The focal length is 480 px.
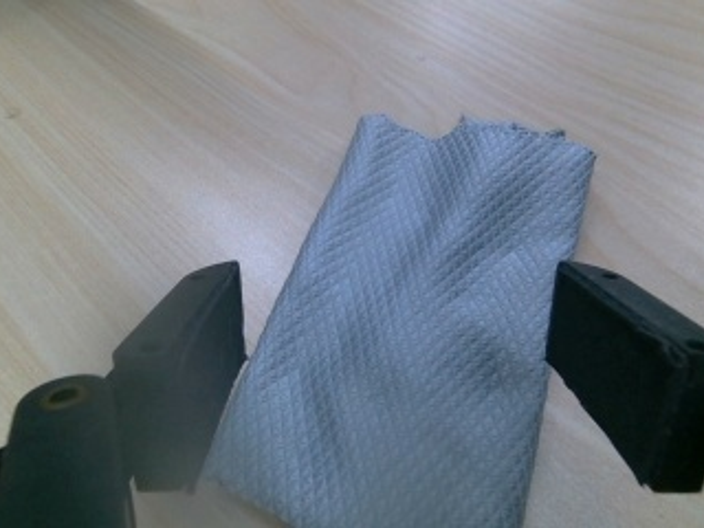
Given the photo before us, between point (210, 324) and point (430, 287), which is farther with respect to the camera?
point (430, 287)

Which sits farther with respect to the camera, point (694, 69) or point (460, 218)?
point (694, 69)

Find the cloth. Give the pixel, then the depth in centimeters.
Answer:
(416, 331), 12.5 centimeters

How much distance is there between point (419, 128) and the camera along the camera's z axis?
17.5 cm

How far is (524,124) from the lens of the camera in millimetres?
176

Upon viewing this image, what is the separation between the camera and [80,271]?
0.148m

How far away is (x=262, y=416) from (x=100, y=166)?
0.111m

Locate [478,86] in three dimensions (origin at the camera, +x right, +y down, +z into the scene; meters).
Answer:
(0.050, -0.069, 0.186)

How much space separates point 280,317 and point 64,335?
6.4cm

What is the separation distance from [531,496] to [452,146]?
10.3 cm

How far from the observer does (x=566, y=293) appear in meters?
0.089

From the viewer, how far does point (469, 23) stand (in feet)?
0.678

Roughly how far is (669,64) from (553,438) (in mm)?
165

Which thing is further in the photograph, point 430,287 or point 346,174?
point 346,174

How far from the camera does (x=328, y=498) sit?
0.345 ft

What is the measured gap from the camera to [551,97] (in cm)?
18.3

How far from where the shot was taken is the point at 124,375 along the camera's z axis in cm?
6.1

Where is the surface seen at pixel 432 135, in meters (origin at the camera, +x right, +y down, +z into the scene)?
(0.029, -0.047, 0.174)
